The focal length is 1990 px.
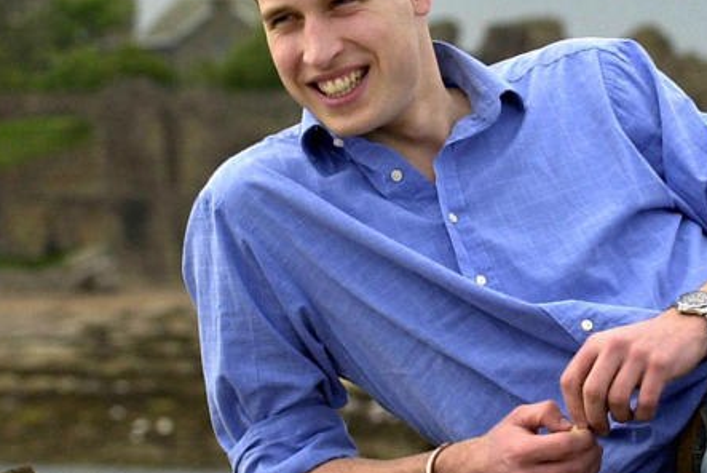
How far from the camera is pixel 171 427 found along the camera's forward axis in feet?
86.0

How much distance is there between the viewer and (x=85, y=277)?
1976 inches

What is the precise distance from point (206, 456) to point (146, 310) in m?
20.6

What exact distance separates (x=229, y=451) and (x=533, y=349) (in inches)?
27.5

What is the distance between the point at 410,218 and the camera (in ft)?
12.8

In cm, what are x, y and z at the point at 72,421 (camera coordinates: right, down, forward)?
(-379, 249, 2702)

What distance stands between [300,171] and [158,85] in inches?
2344

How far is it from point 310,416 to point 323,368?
0.43ft

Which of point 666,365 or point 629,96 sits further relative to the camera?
point 629,96

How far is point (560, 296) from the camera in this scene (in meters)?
3.79

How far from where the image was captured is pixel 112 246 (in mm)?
55095

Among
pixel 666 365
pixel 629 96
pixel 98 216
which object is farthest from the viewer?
pixel 98 216

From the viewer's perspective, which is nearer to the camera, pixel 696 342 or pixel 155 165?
pixel 696 342

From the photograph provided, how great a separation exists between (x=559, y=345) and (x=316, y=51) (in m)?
0.72

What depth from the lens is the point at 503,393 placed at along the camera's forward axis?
3.79 m

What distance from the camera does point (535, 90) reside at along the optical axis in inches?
161

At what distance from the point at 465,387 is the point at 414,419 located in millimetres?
212

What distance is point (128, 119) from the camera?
59.0 metres

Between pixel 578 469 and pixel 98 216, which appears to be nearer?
pixel 578 469

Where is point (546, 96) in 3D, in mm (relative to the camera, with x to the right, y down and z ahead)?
(396, -286, 4068)

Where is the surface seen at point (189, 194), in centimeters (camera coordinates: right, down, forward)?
(-483, -124, 5850)

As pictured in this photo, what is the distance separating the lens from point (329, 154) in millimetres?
4024

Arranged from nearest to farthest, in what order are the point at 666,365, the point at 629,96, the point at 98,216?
the point at 666,365 → the point at 629,96 → the point at 98,216
